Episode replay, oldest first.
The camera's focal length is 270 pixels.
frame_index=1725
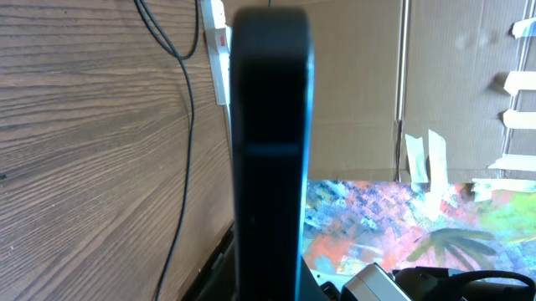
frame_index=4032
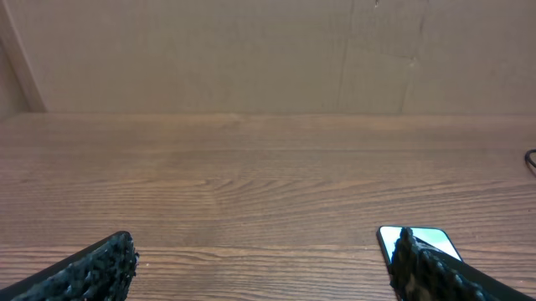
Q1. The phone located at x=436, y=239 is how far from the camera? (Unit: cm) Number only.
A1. 29.6

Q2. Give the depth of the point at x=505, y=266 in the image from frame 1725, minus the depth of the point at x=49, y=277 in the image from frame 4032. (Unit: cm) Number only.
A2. 90.1

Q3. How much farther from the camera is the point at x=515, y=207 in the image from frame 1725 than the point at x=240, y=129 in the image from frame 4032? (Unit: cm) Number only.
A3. 34.2

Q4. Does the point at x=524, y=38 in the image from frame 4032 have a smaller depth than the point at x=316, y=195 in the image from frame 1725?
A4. yep

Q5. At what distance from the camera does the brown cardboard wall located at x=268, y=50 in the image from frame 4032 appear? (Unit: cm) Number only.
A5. 55.1

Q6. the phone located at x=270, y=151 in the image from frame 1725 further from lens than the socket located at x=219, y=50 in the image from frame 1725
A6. nope

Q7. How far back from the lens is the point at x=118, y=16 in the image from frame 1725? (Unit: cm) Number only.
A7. 32.2

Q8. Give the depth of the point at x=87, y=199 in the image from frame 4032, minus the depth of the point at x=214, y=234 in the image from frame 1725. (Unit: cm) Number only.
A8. -19.9

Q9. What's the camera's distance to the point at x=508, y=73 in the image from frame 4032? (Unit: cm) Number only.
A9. 58.2

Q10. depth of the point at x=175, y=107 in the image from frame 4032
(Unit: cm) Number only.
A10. 60.9

